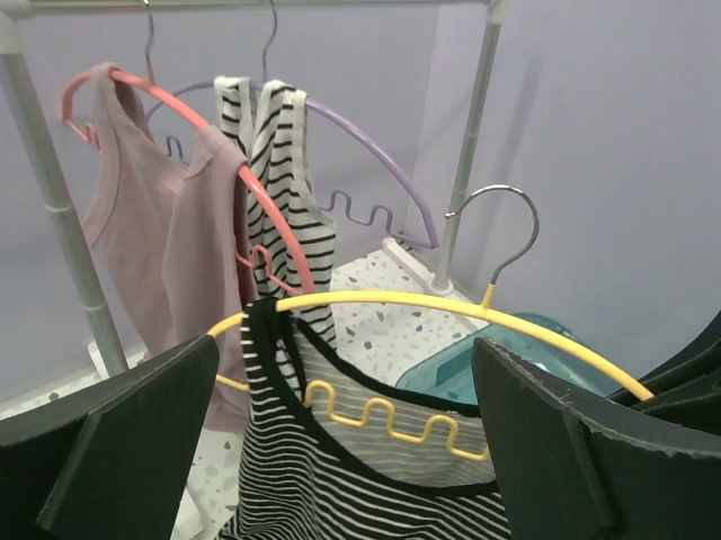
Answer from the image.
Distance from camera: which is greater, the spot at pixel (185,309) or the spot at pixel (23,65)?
The spot at pixel (185,309).
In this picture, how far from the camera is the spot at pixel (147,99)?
569 mm.
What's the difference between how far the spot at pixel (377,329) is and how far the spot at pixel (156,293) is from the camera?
308 mm.
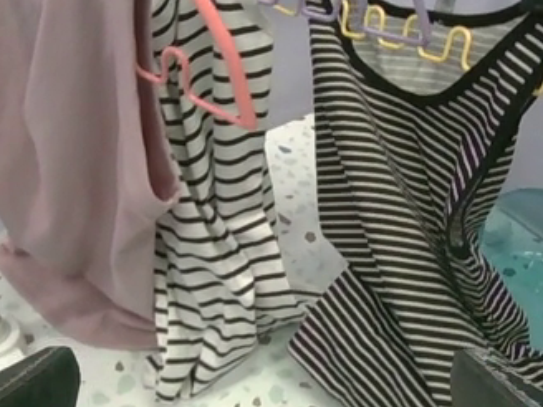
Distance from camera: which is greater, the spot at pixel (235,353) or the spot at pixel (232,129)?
The spot at pixel (235,353).
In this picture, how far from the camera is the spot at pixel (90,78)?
471 mm.
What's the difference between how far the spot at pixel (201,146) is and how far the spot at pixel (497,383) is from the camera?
445 mm.
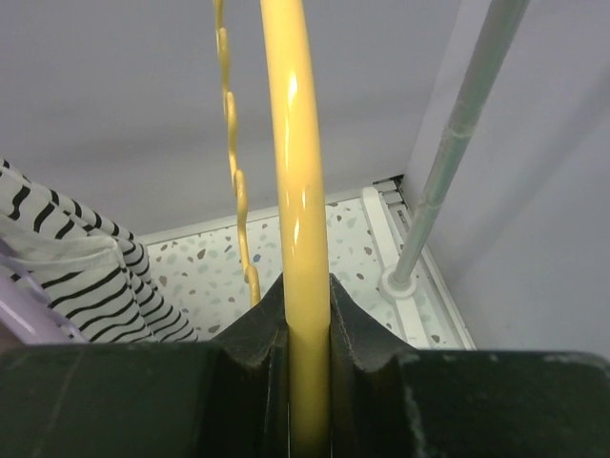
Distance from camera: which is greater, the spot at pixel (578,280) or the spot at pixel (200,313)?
The spot at pixel (200,313).
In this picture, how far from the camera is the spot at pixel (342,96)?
531 mm.
